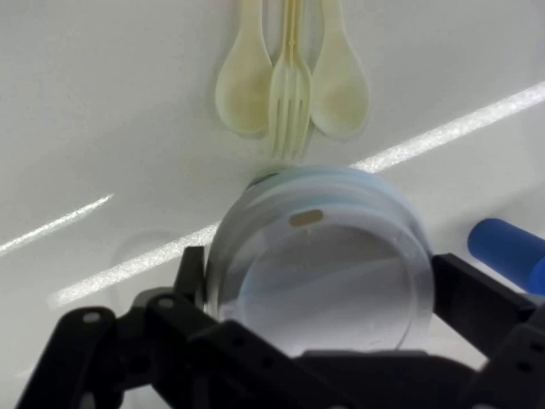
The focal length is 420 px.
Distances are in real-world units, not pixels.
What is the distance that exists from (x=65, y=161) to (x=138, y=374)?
17.7cm

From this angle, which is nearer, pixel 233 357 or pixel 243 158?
pixel 233 357

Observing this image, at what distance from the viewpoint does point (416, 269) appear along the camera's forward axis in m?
0.15

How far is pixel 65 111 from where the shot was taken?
0.24m

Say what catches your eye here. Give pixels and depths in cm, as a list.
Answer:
- round white lid [323, 278]: 14.6 cm

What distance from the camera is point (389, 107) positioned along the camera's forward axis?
0.840ft

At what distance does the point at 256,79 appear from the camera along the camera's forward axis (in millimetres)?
237

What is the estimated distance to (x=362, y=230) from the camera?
0.461ft

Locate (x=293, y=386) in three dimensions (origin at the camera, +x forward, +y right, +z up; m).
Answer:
(0.076, 0.004, -0.033)

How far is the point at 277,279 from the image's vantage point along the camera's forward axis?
0.14m

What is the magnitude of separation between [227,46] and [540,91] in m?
0.19

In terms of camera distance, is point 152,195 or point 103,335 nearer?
point 103,335

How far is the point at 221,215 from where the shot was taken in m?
0.26

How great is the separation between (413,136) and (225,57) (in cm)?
12.3

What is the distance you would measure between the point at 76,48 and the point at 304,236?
0.18 metres

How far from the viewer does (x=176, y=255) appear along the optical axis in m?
0.27

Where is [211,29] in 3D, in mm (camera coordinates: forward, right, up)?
(236, -35, 100)

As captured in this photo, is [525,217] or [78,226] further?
[525,217]
